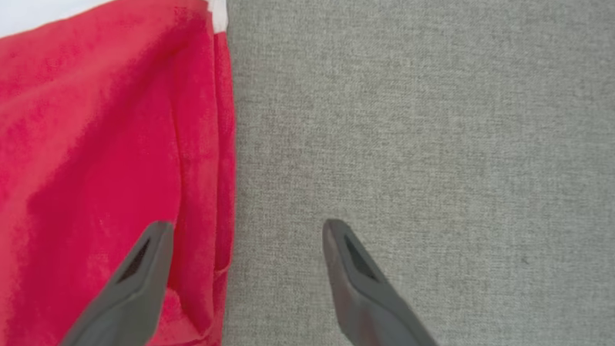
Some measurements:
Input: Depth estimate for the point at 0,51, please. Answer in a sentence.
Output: In this image, the depth of the point at 0,51 is roughly 12.5 cm.
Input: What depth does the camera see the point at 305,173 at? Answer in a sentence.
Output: Measured from the camera, the point at 305,173 is 15.5 cm away.
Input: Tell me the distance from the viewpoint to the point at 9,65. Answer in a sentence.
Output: As far as I can tell, the point at 9,65 is 12.4 cm from the camera.
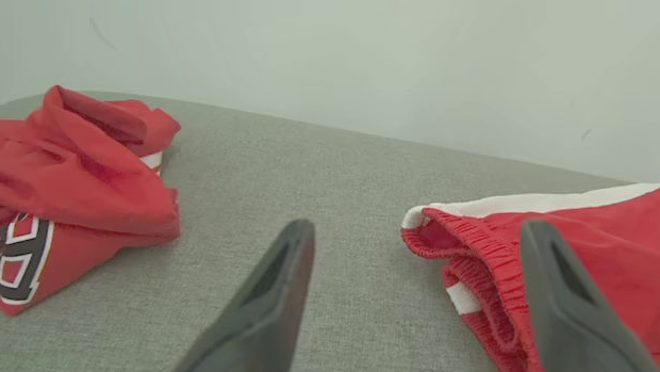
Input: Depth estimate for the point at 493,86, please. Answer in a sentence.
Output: In this image, the depth of the point at 493,86 is roughly 56.9 cm.
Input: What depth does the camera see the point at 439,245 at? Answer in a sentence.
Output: Measured from the camera, the point at 439,245 is 26.3 cm away.
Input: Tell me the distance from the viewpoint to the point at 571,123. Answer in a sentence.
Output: As far as I can tell, the point at 571,123 is 58.3 cm from the camera.
